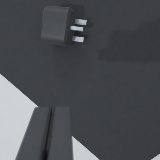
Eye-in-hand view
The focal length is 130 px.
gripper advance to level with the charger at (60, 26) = 93mm
